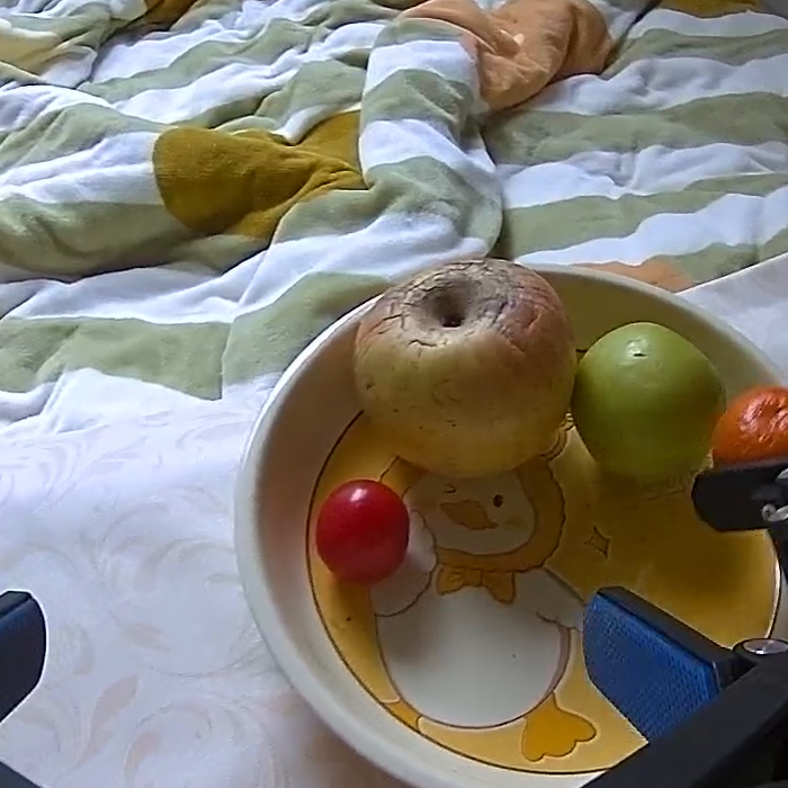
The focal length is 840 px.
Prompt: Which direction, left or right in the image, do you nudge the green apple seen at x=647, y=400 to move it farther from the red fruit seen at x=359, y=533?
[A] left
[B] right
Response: B

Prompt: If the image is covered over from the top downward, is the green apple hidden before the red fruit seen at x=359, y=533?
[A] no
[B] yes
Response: B

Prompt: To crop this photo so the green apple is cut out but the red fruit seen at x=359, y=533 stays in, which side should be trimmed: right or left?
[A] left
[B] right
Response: B

